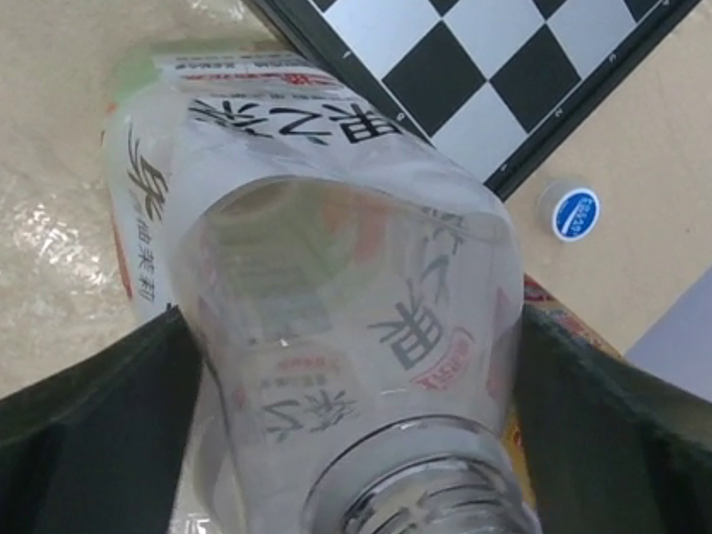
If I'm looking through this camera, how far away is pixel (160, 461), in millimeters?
~123 mm.
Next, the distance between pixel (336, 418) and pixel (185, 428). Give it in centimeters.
~4.0 cm.
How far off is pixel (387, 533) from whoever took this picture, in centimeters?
~10.6 cm.
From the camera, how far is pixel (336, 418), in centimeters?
~11.7 cm.
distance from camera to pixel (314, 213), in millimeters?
~117 mm.
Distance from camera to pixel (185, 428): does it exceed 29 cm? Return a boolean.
False
